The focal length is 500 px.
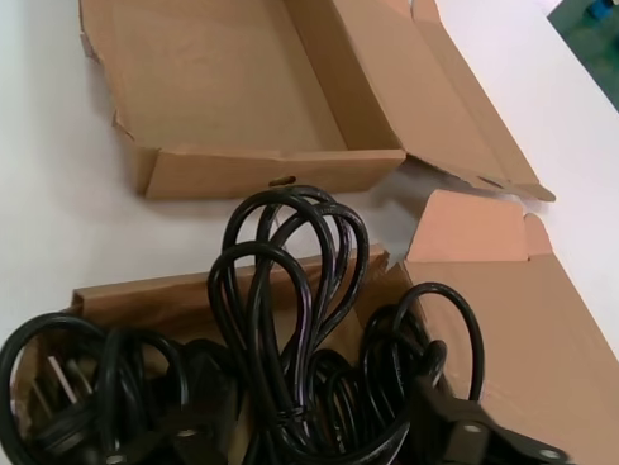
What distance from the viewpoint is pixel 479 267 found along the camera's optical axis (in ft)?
1.107

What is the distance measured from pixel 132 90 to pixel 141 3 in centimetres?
9.0

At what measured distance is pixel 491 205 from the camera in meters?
0.353

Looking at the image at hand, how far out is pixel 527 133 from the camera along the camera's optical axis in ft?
1.891

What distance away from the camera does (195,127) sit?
347mm

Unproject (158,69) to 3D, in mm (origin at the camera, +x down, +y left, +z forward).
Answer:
(-119, 109, 355)

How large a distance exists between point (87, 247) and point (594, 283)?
463 millimetres

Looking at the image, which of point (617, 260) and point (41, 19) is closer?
point (41, 19)

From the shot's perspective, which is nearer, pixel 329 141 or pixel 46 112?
pixel 46 112

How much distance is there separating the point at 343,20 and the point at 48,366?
337 mm

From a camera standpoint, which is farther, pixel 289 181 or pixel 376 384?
pixel 289 181

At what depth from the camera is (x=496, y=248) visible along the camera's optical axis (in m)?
0.353

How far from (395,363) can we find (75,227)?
19.0 centimetres

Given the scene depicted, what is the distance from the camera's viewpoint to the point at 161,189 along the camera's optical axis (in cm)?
29.5

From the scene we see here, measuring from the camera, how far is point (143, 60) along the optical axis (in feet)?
1.153

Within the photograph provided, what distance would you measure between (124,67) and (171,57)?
0.039m

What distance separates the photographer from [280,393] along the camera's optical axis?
193mm

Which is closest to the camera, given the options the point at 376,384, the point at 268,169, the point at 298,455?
the point at 298,455

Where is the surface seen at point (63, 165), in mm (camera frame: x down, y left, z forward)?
(-39, 144, 288)

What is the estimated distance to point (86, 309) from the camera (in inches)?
7.99

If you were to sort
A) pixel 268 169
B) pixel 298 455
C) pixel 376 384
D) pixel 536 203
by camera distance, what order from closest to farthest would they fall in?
pixel 298 455, pixel 376 384, pixel 268 169, pixel 536 203

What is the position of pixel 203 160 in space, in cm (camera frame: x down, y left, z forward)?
(-4.1, 6.0, 28.1)

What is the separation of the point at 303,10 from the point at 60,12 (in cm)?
20.7
